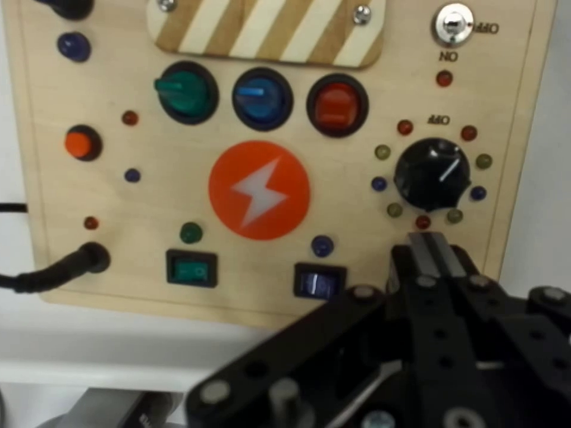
Q1. Could you tell me the width of the black dial, in metres? Digits only.
A1. 0.025

Q2. Okay, the key switch near (452,25) versus the blue rocker switch near (319,283): which one's closer to the camera?
A2. key switch

Q3. How do the green rocker switch near (191,268) and the black dial compare, which is closer to the camera?
A3. black dial

